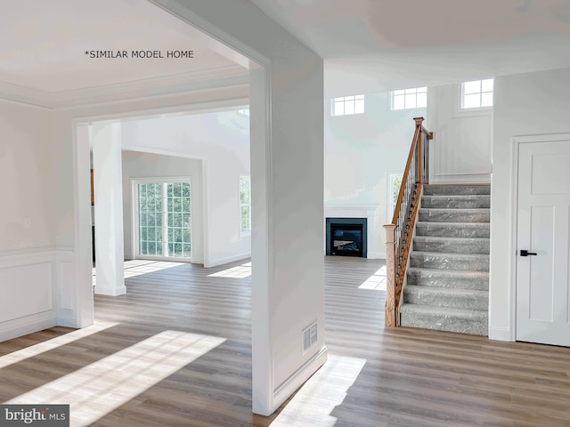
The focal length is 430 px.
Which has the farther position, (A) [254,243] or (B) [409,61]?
(B) [409,61]

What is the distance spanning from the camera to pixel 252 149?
2838mm

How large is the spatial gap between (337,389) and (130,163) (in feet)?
28.0

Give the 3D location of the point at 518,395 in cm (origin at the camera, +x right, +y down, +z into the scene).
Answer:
(169, 132, 308)

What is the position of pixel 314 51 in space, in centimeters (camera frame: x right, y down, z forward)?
(24, -132, 347)

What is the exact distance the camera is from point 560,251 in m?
4.11

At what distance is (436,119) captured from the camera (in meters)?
7.19

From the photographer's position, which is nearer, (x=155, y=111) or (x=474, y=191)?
(x=155, y=111)

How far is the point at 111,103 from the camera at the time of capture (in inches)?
182

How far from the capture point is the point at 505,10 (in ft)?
9.00

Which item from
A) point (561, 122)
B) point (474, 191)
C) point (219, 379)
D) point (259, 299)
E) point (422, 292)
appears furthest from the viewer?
point (474, 191)

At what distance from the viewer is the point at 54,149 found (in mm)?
4918

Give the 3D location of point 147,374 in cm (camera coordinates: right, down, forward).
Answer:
(-112, 132, 348)

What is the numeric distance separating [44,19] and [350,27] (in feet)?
6.68

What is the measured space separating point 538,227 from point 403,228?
5.15 ft

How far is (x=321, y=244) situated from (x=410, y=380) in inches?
51.1

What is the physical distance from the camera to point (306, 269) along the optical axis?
11.3 ft

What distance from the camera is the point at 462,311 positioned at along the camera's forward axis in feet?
15.2

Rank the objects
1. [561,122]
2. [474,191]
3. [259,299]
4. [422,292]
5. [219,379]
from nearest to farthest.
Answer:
1. [259,299]
2. [219,379]
3. [561,122]
4. [422,292]
5. [474,191]

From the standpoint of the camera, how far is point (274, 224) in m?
2.89

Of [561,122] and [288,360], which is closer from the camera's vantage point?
[288,360]

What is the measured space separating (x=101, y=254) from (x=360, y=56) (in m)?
4.98

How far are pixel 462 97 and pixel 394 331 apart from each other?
4.43 metres
